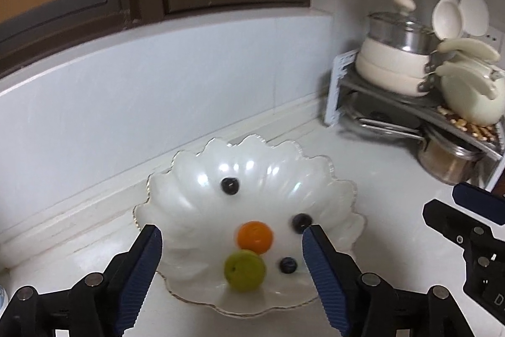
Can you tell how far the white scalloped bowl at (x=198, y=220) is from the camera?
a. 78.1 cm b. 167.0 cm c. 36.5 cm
c.
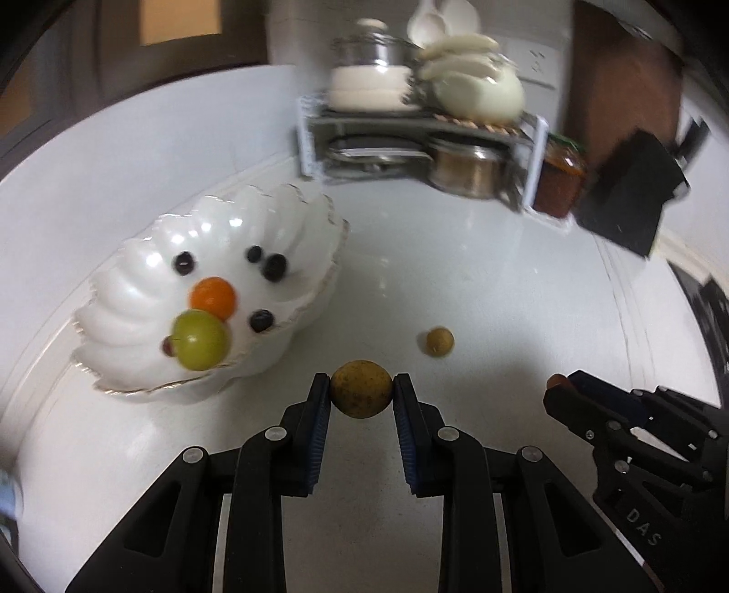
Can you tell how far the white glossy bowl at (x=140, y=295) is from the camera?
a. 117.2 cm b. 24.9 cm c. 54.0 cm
b.
